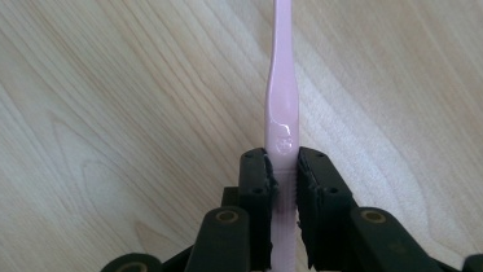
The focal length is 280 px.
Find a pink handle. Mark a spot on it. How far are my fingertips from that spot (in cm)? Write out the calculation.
Where the fingertips would meet: at (279, 171), depth: about 11.2 cm
Pink handle: at (281, 130), depth: about 9.7 cm
Forward = object depth - fingertip depth = 9.7 - 11.2 = -1.5 cm
Right of the fingertips: about 0.0 cm
Down from the fingertips: about -1.5 cm
Total distance = sqrt(forward^2 + right^2 + down^2) = sqrt((-1.5)^2 + 0.0^2 + (-1.5)^2) = 2.1 cm
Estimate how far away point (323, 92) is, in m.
0.149
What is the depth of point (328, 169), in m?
0.088
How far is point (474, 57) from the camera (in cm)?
14.8
